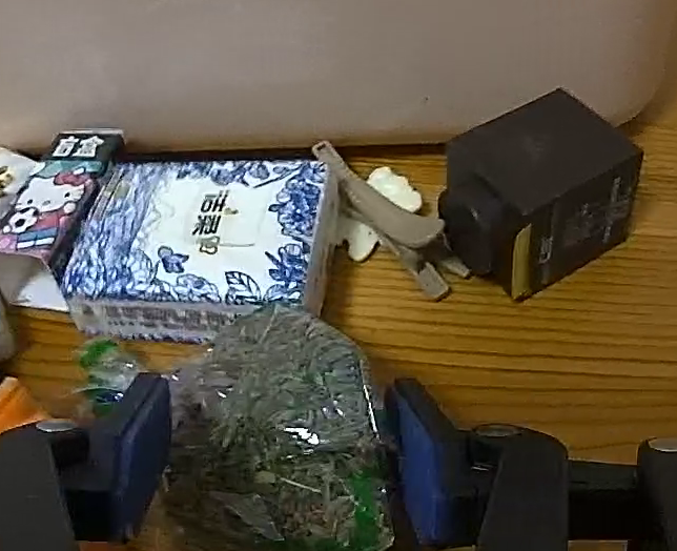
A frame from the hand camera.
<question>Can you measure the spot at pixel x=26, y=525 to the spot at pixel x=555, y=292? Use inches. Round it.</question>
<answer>6 inches or so.</answer>
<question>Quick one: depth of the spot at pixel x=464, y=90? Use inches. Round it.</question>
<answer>The camera is 8 inches from the spot at pixel x=464, y=90.</answer>
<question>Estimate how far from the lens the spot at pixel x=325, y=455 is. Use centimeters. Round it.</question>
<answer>I'd say 12 centimeters.</answer>
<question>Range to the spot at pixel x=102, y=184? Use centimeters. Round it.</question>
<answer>About 21 centimeters.</answer>
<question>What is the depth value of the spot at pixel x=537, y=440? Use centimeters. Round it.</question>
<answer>10 centimeters or so.</answer>
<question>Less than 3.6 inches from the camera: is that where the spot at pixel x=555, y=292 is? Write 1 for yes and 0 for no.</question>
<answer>0</answer>
